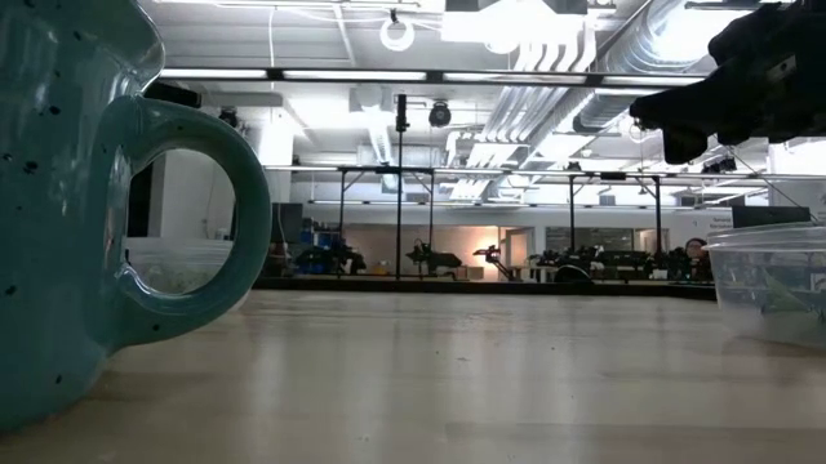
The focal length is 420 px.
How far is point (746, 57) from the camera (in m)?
0.383
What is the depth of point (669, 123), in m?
0.395
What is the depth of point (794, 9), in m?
0.352
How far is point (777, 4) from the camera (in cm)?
35.4
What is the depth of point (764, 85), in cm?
34.0
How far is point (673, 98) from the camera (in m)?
0.377
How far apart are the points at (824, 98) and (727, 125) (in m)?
0.082
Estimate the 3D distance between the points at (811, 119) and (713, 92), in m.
0.081
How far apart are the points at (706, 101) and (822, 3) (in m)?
0.139
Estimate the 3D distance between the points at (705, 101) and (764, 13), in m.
0.087
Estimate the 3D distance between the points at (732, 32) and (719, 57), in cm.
2.7
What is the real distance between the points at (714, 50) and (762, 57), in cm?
6.0
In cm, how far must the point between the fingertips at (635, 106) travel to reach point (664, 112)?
2.5
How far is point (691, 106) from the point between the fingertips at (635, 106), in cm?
4.4
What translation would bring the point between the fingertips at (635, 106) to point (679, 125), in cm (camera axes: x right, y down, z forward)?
4.3, 1.7, 0.2
